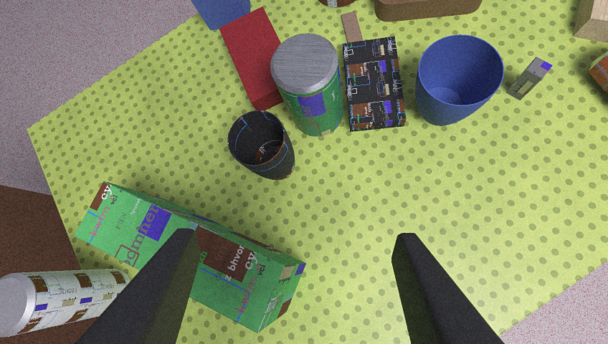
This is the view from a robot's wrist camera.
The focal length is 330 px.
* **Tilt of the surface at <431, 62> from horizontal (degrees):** 82
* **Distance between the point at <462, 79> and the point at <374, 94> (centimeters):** 10.2
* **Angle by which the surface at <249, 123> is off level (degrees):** 89
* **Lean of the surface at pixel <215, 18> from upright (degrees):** 0
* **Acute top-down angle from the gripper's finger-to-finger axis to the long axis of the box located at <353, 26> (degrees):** 79
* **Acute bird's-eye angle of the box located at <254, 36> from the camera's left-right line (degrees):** 66
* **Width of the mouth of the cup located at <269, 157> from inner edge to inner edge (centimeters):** 5.7
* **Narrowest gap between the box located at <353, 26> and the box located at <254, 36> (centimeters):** 8.1
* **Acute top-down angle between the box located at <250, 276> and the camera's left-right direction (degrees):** 23
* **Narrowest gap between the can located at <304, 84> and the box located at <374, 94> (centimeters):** 0.6
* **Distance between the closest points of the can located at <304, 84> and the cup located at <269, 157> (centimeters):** 2.1
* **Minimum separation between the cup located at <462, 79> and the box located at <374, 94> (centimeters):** 1.4
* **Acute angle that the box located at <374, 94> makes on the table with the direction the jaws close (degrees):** 86
